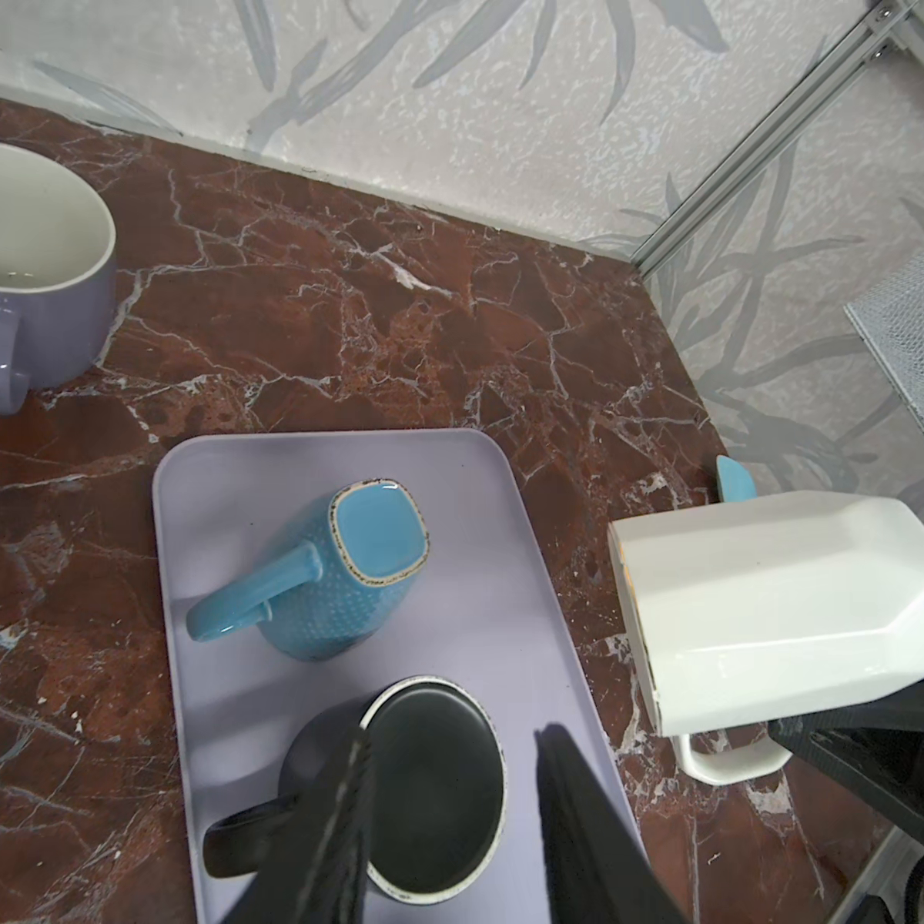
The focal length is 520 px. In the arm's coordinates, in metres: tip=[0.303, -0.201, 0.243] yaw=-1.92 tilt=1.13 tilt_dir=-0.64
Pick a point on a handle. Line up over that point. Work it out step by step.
Handle: pixel (235, 607)
Where the gripper would land: (217, 806)
Gap right in the picture: about -0.019 m (as if seen from straight overhead; perspective puts the point's pixel right of the landing spot)
Gap up in the picture: about 0.072 m
Picture right, in the arm's axes = (cos(yaw), sin(yaw)) = (cos(-1.92), sin(-1.92)) = (-0.342, -0.940)
Picture up, in the arm's axes = (-sin(yaw), cos(yaw)) = (0.940, -0.342)
Move = gap right * picture right + gap up * picture up = -0.019 * (-0.342, -0.940) + 0.072 * (0.940, -0.342) = (0.074, -0.007) m
Goal = tip + move = (0.303, -0.201) + (0.074, -0.007) = (0.377, -0.208) m
Distance to move = sqrt(0.074^2 + (-0.007)^2) = 0.074 m
Already lined up (within 0.02 m)? 0.074 >= 0.02, so no
